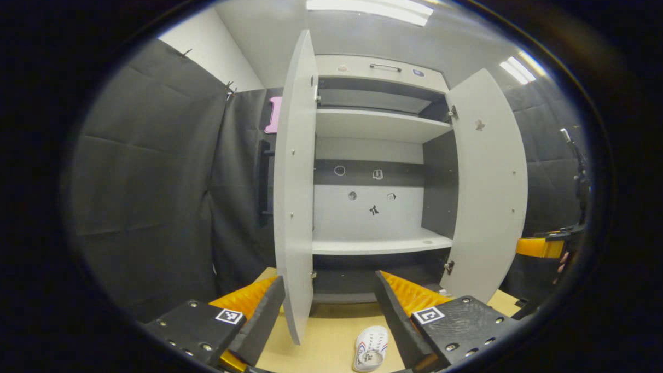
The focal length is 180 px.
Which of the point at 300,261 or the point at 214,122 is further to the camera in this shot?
the point at 214,122

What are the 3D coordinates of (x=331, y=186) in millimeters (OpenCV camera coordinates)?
(-1, 1, 716)

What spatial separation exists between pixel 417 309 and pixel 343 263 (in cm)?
69.7

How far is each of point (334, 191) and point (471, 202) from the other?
521 mm

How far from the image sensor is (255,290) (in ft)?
0.347

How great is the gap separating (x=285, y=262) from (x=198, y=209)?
842 millimetres

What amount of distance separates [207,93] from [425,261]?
1638 mm

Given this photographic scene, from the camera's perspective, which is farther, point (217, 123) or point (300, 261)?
point (217, 123)

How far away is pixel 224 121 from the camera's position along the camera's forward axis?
3.015ft

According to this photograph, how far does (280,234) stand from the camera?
0.204m

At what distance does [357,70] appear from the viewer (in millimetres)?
490

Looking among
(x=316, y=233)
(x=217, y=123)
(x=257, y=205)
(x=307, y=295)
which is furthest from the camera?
(x=217, y=123)

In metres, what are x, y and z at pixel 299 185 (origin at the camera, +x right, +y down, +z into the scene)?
(-0.055, -0.002, 0.294)

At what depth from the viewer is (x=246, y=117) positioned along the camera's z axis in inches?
36.57

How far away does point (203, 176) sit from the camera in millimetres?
798

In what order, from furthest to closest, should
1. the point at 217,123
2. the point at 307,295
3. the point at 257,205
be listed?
the point at 217,123
the point at 307,295
the point at 257,205

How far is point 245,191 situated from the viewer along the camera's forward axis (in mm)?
878

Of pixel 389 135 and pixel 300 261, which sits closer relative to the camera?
pixel 300 261

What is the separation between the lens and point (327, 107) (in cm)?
75.1

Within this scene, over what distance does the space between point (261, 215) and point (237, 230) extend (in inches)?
31.08

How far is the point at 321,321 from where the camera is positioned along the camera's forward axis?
433 mm

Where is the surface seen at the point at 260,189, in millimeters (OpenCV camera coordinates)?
(-102, 4, 235)

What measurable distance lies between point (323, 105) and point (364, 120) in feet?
1.004
